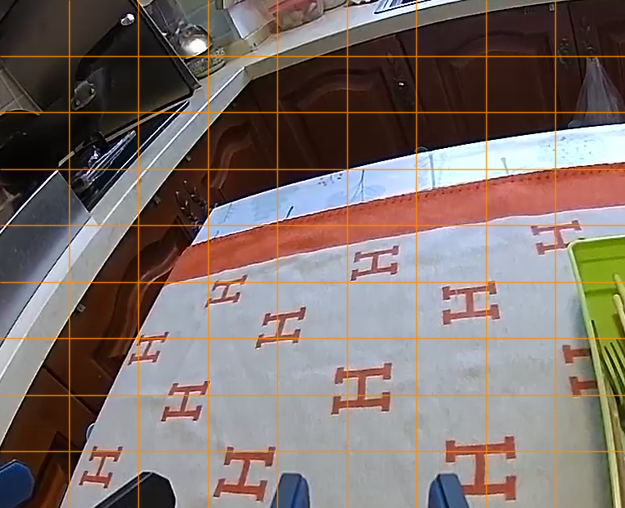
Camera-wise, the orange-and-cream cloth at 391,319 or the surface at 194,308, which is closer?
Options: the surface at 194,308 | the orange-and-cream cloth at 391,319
the orange-and-cream cloth at 391,319
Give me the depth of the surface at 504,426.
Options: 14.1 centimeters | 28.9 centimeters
28.9 centimeters
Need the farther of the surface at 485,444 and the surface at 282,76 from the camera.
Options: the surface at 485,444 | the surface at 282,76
the surface at 282,76
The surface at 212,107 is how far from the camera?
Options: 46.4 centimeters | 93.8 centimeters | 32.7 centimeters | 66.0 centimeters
93.8 centimeters
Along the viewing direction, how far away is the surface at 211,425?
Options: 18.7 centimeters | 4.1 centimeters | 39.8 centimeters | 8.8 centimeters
39.8 centimeters
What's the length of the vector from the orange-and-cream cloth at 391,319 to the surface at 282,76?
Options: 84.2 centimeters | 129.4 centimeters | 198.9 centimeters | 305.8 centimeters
84.2 centimeters
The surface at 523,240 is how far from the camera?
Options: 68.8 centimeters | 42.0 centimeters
42.0 centimeters
